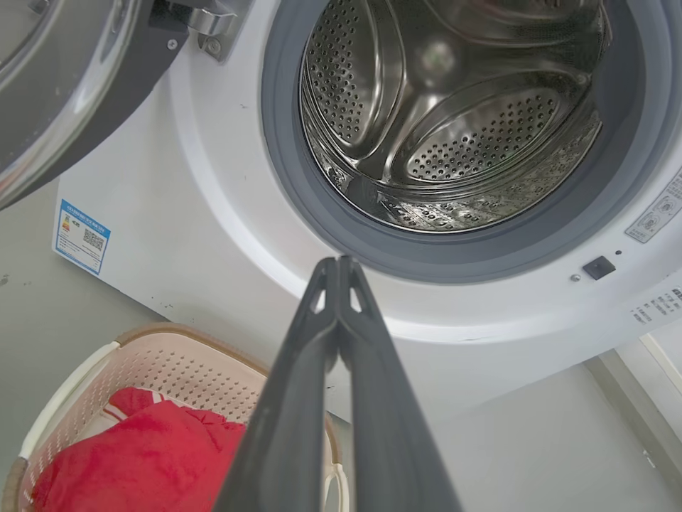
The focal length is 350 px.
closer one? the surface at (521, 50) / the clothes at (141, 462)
the clothes at (141, 462)
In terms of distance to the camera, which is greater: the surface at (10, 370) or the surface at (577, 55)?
the surface at (577, 55)
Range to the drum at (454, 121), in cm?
65.6cm
